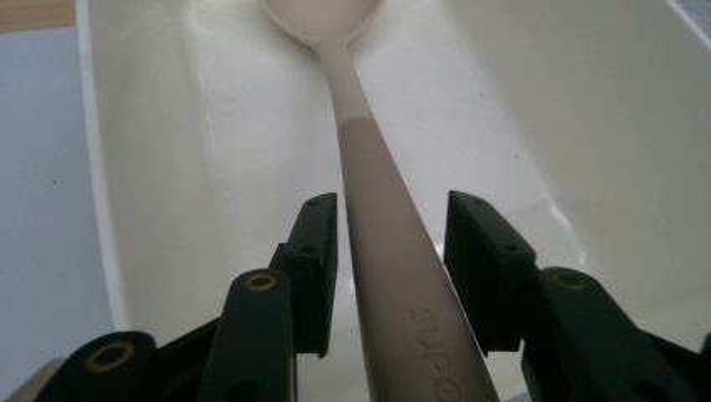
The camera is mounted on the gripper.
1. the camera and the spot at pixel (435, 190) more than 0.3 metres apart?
No
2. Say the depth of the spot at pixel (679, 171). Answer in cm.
14.7
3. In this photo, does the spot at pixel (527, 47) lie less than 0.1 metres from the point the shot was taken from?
No
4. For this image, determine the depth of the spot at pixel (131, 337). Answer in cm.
5.8
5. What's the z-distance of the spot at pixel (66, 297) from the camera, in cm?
15.6
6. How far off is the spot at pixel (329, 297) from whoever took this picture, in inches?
3.2
